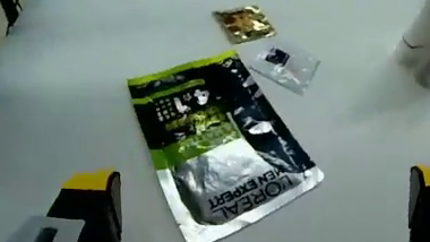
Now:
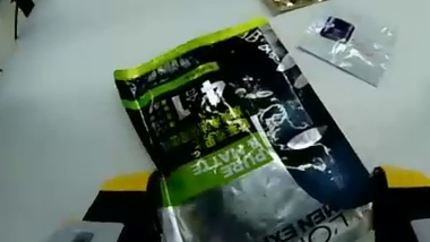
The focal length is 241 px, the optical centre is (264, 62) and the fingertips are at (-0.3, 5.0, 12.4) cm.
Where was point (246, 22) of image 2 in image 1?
[221, 53]
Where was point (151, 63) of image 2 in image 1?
[155, 76]
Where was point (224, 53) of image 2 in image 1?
[208, 73]
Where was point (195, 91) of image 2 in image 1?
[189, 95]
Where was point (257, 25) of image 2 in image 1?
[229, 56]
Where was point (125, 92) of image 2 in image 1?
[135, 93]
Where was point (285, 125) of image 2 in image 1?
[248, 119]
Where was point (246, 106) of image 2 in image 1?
[223, 106]
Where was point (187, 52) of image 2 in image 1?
[182, 71]
